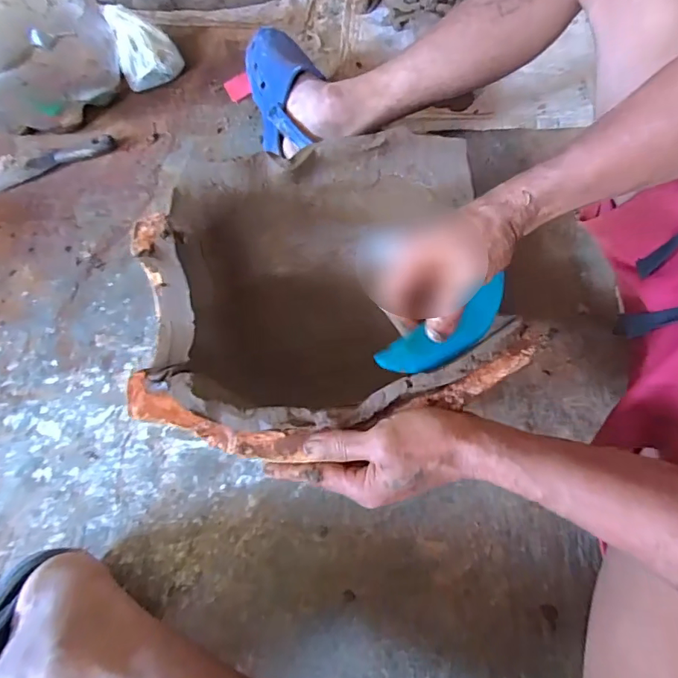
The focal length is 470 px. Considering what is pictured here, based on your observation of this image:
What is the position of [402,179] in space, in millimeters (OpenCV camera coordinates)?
(67, -166, 464)

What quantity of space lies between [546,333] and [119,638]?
47.9 cm

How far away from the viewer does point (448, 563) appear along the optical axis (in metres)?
0.477

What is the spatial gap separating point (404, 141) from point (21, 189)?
0.592 meters

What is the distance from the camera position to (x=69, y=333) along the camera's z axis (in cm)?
61.9

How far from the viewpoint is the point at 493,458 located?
334 mm

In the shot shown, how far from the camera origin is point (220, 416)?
382 millimetres

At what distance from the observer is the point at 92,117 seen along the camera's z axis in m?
0.743

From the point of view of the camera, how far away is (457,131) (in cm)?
64.1

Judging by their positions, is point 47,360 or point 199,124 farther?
point 199,124

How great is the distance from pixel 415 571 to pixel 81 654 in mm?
273

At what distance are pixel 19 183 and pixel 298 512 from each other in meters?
0.632

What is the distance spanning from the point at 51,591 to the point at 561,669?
43.0 cm

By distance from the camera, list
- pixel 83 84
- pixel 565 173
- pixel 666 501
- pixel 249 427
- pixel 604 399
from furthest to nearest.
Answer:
pixel 83 84 > pixel 604 399 > pixel 249 427 > pixel 565 173 > pixel 666 501

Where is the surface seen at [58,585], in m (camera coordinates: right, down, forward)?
(-0.225, 0.196, 0.437)

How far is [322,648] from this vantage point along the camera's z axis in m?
0.468

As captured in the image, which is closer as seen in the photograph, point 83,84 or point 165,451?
point 165,451

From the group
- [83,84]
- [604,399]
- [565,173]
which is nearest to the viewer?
[565,173]

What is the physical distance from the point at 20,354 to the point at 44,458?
0.138 meters

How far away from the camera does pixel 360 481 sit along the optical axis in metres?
0.366

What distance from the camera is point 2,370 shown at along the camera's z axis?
613 millimetres

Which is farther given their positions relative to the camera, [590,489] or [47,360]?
[47,360]

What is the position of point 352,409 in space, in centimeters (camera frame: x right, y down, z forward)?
(1.2, 5.2, 37.7)
